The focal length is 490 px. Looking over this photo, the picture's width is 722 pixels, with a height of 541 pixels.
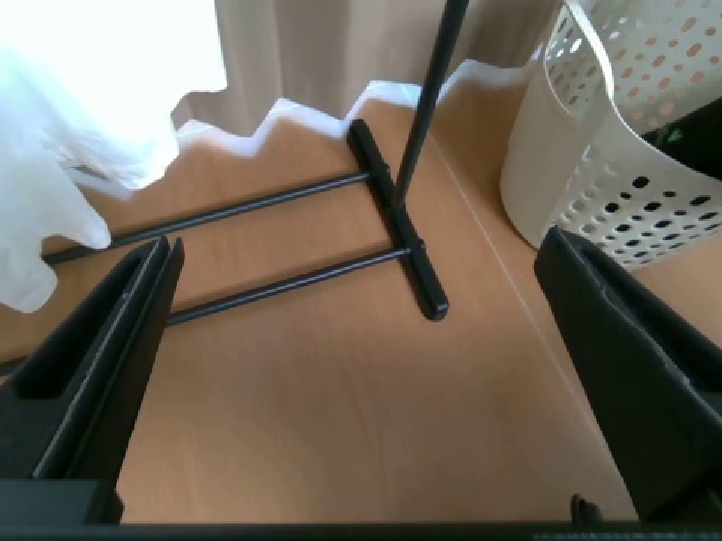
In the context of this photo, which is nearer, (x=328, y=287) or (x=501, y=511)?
(x=501, y=511)

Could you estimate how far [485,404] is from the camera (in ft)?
2.491

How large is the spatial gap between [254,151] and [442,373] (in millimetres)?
530

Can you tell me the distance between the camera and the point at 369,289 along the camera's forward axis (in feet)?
2.712

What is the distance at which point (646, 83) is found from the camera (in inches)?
35.07

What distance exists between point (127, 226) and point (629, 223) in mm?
780

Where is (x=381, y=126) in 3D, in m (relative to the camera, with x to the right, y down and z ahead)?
(0.039, -0.284, 0.979)

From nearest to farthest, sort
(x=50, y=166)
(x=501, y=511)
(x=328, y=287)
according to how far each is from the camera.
(x=50, y=166)
(x=501, y=511)
(x=328, y=287)

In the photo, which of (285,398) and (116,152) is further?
(285,398)

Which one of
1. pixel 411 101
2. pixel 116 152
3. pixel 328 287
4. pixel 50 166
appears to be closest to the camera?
pixel 50 166

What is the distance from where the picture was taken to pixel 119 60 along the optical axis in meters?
0.432

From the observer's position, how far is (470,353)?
31.17 inches

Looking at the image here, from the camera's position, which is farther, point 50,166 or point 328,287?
point 328,287

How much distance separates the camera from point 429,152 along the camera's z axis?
96.3cm

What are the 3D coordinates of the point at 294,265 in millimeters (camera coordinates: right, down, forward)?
(-114, -10, 834)

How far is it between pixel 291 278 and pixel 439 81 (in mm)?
385

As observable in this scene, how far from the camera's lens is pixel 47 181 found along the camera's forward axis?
0.413 metres

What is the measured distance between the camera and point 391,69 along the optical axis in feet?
3.179

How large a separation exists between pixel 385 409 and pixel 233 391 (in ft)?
0.758

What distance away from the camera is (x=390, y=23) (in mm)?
873

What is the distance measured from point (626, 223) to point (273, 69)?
0.610 meters

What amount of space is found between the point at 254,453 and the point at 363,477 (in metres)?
0.159

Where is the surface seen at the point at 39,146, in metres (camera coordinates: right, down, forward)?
(-0.293, -0.114, 0.429)
